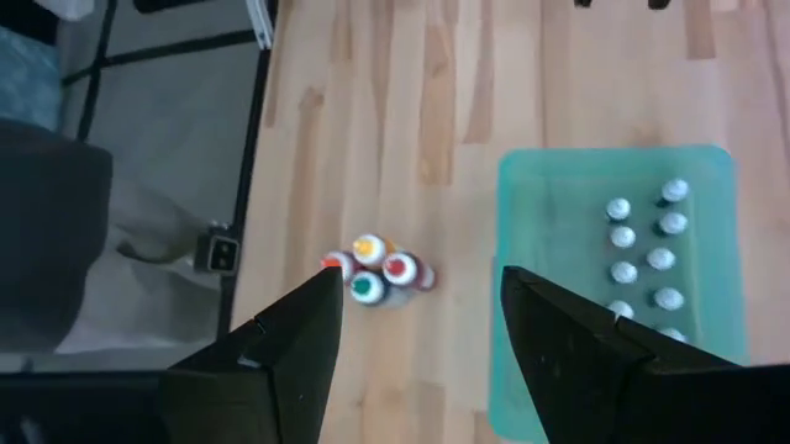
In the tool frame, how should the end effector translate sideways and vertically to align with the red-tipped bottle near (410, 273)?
right: 0.2 inches; down: 4.5 inches
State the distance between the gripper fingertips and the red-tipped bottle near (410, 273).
9.8 inches
